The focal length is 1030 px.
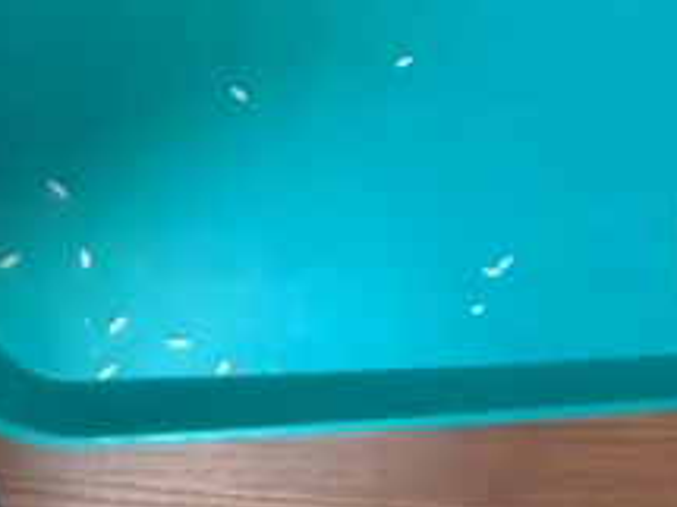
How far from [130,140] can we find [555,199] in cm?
13.6

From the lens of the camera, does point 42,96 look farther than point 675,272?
No

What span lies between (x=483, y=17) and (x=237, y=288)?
0.11 metres

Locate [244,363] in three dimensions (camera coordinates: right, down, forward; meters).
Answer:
(-0.029, 0.035, 0.344)

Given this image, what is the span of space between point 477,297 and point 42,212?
0.14m

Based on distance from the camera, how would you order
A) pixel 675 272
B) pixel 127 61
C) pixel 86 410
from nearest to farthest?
pixel 127 61, pixel 86 410, pixel 675 272

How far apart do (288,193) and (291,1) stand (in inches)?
2.35

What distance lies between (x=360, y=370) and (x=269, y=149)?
3.39 inches

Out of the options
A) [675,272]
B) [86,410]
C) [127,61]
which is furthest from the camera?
[675,272]

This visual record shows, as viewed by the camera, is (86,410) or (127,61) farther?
(86,410)

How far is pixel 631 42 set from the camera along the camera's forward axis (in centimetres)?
31.3

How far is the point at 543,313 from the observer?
0.35 m

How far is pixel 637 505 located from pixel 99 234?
0.24 metres

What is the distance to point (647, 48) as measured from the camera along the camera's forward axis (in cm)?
31.6

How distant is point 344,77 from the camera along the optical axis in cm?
30.5

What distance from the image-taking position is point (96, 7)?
0.939ft

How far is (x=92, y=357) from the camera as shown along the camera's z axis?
1.097ft

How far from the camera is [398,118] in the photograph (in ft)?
1.03

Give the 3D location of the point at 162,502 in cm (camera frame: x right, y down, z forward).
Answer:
(-5.8, 8.4, 37.0)

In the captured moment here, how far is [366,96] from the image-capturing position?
0.31 meters

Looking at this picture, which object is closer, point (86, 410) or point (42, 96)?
point (42, 96)

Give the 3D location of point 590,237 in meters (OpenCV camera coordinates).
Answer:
(0.087, -0.005, 0.344)

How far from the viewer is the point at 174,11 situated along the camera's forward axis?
11.37 inches
